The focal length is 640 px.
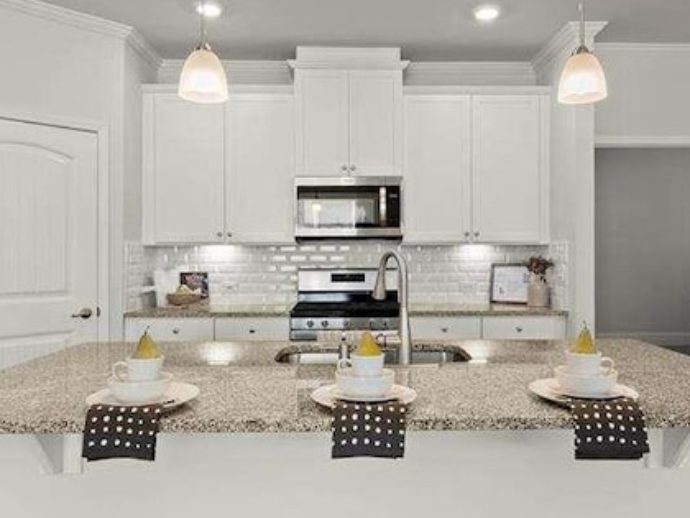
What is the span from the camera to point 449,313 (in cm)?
396

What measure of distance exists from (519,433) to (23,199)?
3.03 meters

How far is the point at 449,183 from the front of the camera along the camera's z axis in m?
4.24

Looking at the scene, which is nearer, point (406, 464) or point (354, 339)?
point (406, 464)

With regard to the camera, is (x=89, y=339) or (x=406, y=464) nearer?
(x=406, y=464)

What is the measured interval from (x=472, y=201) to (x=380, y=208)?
24.5 inches

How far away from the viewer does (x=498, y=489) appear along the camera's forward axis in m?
1.71

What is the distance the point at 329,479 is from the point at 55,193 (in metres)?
2.73

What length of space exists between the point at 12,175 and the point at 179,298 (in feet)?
4.16

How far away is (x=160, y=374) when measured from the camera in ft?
4.91

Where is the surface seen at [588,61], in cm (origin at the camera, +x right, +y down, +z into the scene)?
(78, -63, 200)

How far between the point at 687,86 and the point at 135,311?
3891mm

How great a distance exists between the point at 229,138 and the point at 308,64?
713mm

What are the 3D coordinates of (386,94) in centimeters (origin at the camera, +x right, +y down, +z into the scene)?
(28, -108, 419)

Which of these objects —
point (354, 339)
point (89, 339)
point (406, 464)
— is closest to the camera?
point (406, 464)

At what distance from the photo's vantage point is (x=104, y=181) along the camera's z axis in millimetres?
3882

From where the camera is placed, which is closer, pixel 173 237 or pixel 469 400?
pixel 469 400

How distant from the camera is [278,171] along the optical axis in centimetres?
427

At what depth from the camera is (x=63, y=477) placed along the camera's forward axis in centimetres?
173

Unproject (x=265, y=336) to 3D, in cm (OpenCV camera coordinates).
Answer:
(-50, 49, 406)

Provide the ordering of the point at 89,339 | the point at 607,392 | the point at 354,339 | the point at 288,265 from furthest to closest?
the point at 288,265
the point at 89,339
the point at 354,339
the point at 607,392

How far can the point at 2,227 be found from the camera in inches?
139

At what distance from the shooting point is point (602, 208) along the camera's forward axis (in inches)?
278
